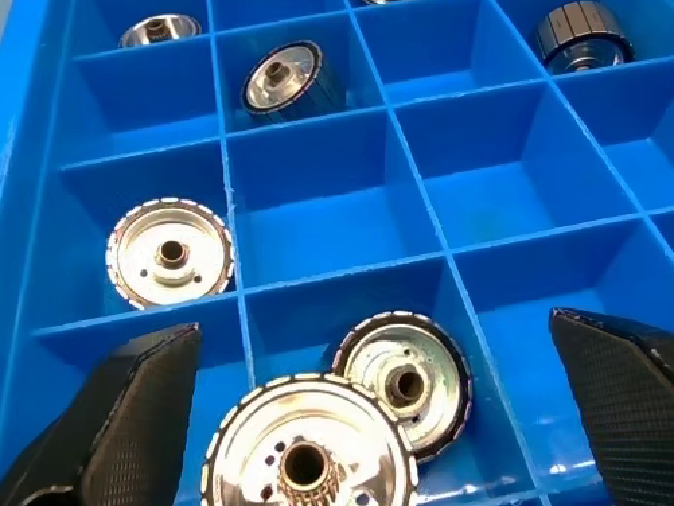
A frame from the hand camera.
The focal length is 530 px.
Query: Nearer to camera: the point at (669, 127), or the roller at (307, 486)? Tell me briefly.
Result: The closer one is the roller at (307, 486).
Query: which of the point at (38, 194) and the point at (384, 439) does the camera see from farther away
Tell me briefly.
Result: It would be the point at (38, 194).
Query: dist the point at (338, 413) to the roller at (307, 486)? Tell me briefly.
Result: That's roughly 0.017 metres.
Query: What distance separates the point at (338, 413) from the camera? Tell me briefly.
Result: The depth is 0.115 metres.
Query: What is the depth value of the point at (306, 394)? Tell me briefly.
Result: It's 0.115 metres away.
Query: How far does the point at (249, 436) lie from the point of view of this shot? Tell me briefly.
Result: Approximately 0.112 metres.
